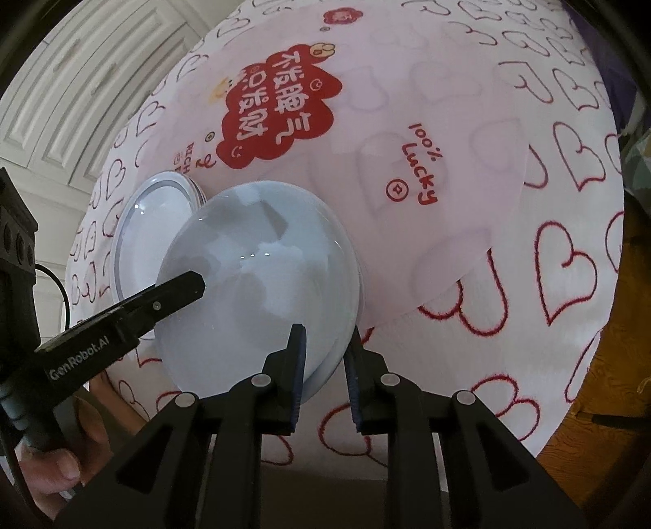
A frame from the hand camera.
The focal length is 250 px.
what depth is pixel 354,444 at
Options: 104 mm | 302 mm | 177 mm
177 mm
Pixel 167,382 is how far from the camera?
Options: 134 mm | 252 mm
252 mm
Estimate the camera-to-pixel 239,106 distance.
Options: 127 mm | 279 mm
279 mm
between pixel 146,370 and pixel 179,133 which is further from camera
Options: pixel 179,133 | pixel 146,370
pixel 179,133
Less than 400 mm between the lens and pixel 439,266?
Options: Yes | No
Yes
